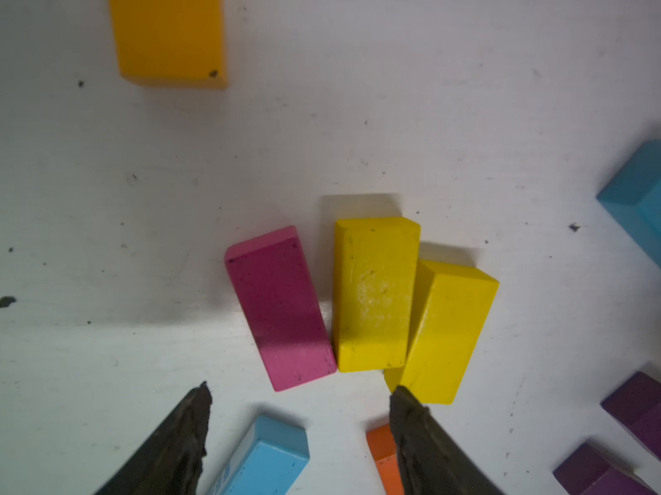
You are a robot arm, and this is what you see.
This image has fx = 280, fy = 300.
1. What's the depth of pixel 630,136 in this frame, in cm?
12.9 cm
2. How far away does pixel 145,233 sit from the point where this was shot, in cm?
10.1 cm
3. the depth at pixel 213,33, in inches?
2.9 in
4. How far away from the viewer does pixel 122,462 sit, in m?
0.131 m
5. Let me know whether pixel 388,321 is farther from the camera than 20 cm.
no
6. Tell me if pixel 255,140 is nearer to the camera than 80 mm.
no
